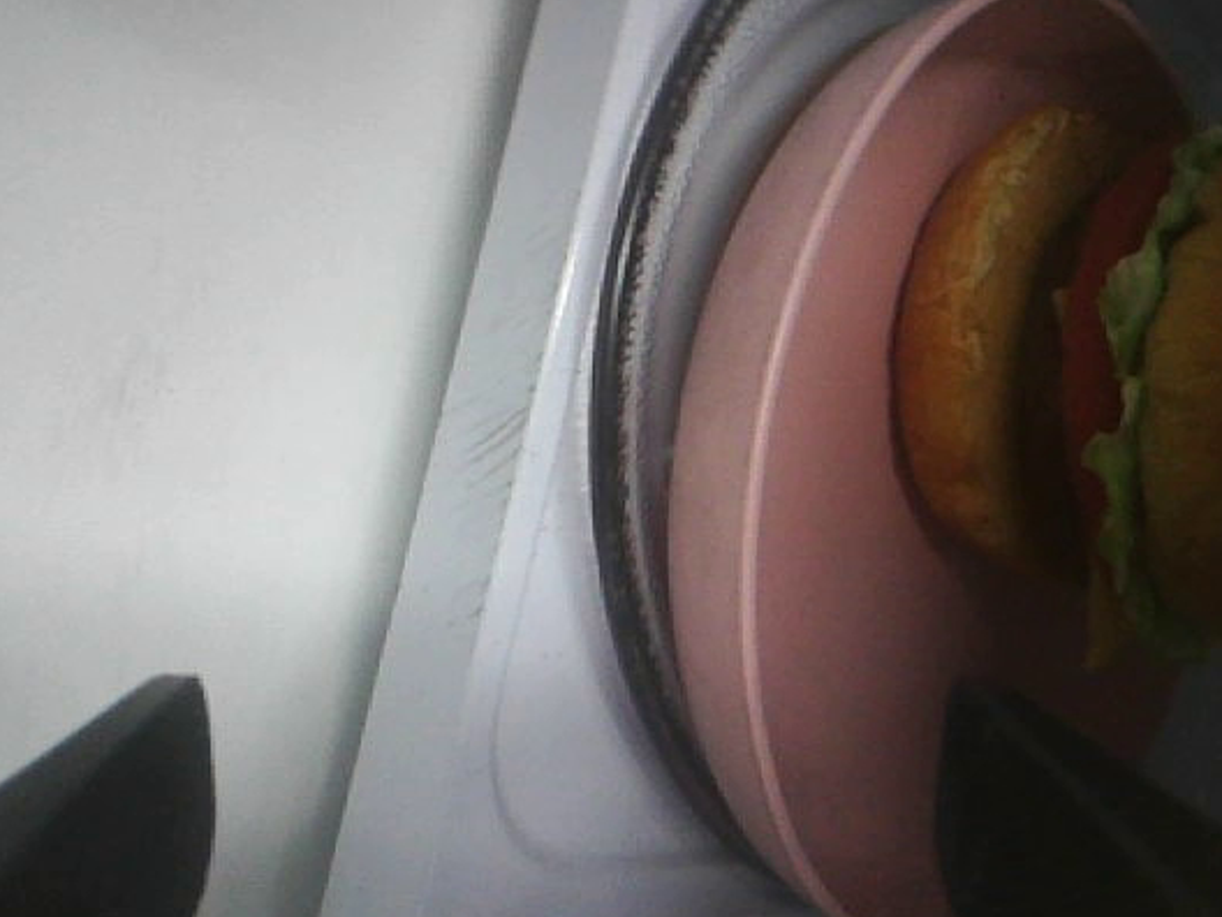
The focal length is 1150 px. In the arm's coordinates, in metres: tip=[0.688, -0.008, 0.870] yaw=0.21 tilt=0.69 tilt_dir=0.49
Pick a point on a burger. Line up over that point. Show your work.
Burger: at (1206, 385)
Where the gripper would land: (175, 536)
Error right in the image ~ 0.162 m
Error up in the image ~ 0.026 m
Image right, in the arm's axes = (cos(yaw), sin(yaw)) = (cos(0.21), sin(0.21)) = (0.978, 0.208)
Image up, in the arm's axes = (-sin(yaw), cos(yaw)) = (-0.208, 0.978)
Move = error right * image right + error up * image up = 0.162 * (0.978, 0.208) + 0.026 * (-0.208, 0.978) = (0.153, 0.059) m
Target = tip + move = (0.688, -0.008) + (0.153, 0.059) = (0.841, 0.051) m
Length of the move = sqrt(0.153**2 + 0.059**2) = 0.164 m
Lined up to begin with (within 0.02 m)? 0.164 >= 0.02, so no
